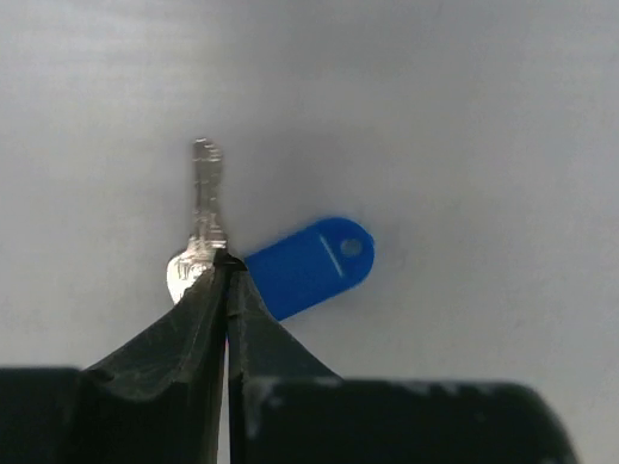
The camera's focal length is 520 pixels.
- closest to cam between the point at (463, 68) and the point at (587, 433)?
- The point at (463, 68).
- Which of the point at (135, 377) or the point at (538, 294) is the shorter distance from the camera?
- The point at (135, 377).
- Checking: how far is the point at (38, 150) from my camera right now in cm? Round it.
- Around 14 centimetres.
